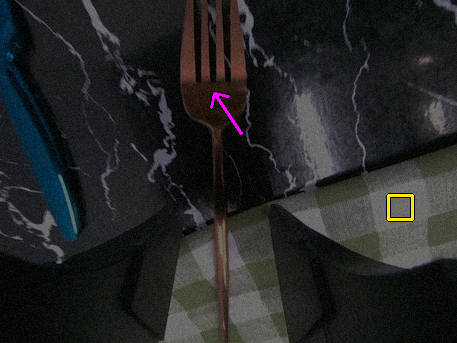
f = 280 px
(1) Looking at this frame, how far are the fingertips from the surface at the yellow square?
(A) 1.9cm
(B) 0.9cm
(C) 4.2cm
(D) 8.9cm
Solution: (D)
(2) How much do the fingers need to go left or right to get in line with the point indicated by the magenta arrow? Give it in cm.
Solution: left by 0.5cm
